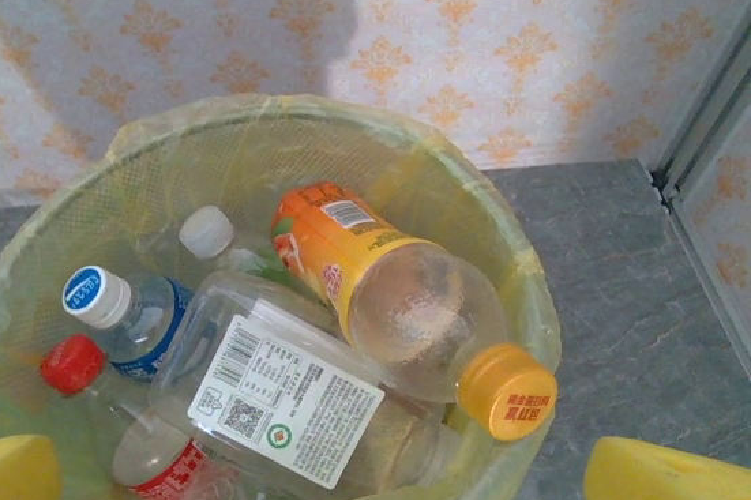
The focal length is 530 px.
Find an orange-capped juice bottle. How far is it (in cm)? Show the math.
Position in the image: (416, 307)
Opposite edges: (364, 353), (466, 262)
Size in the image = sqrt((466 - 364)^2 + (353 - 262)^2) = 137 px
Actual size ≈ 5.8 cm
Depth = focal length * actual size / size in the image = 530 * 5.8 / 137 = 22.4 cm
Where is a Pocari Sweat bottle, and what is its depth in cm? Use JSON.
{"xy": [134, 312], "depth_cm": 30.7}
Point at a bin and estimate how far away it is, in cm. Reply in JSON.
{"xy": [231, 153], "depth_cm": 32.7}
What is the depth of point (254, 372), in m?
0.269
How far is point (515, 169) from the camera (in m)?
0.641
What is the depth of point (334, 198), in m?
0.307
